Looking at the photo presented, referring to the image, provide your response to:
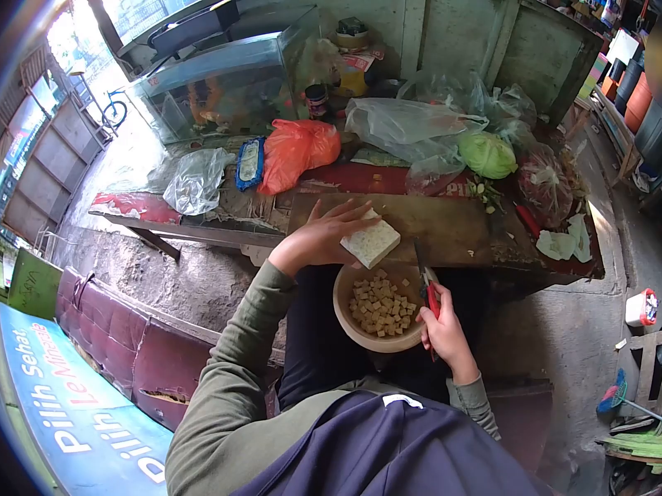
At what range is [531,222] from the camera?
18.29 inches

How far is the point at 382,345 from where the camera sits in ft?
1.51

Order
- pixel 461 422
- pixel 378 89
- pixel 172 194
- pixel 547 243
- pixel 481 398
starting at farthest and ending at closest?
pixel 378 89 → pixel 172 194 → pixel 547 243 → pixel 481 398 → pixel 461 422

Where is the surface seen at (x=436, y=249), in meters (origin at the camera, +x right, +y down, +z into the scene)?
(0.202, 0.003, 0.458)

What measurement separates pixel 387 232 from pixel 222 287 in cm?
107.6

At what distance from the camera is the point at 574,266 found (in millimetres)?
423

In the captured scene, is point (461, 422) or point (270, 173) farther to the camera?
point (270, 173)

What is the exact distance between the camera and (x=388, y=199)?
0.52 metres

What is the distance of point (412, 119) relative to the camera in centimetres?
50.0

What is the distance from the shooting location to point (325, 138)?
517mm

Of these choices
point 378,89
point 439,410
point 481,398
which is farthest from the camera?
point 378,89

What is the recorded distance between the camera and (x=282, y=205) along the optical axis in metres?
0.57

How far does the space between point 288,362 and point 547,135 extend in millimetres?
1085

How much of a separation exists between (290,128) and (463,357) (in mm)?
559

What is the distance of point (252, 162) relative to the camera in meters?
0.58

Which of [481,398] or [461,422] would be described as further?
[481,398]

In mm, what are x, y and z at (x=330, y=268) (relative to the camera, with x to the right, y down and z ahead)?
(-1, 46, 572)

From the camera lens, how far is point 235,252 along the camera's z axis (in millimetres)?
1309

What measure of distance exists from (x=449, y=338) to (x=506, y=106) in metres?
0.61

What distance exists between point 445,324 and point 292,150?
1.515 ft

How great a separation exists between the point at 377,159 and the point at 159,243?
48.18 inches

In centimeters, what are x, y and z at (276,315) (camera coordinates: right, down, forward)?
(-8.6, 10.4, 38.0)

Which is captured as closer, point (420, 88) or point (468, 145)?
point (468, 145)
